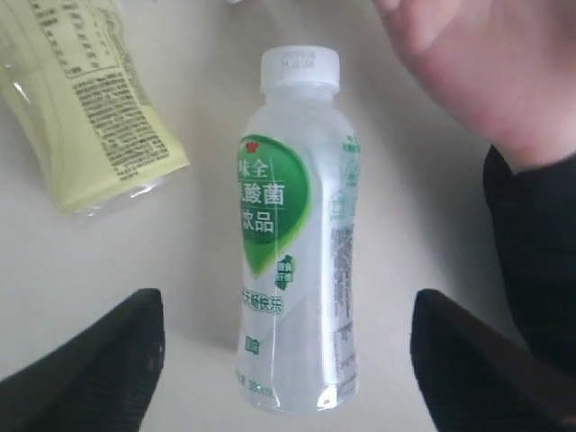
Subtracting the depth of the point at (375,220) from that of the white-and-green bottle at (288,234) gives -7 centimetres.
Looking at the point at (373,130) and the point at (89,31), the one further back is the point at (373,130).
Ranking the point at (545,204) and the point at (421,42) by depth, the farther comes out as the point at (545,204).
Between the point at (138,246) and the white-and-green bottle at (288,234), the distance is 10 centimetres.
